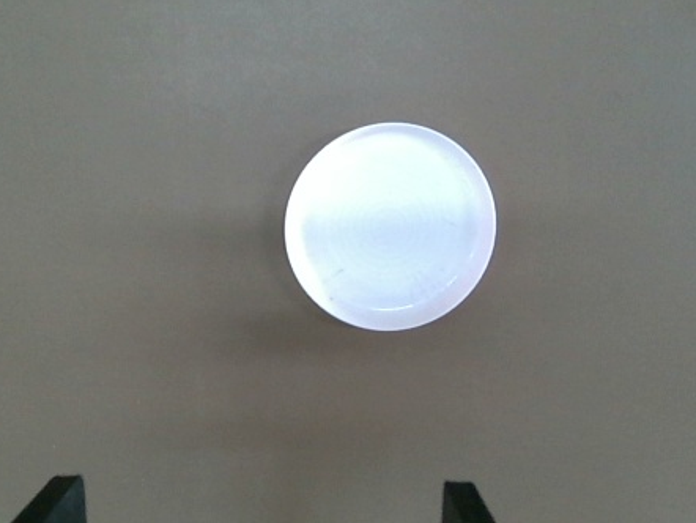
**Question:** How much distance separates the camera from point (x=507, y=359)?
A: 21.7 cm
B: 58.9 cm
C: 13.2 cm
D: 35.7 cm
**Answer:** B

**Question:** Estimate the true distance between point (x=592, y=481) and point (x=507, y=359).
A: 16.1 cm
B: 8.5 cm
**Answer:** A

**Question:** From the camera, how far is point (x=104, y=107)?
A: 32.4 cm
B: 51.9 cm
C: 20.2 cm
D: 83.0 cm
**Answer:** B

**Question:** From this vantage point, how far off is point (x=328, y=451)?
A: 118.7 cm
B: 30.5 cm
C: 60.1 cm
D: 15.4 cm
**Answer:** C

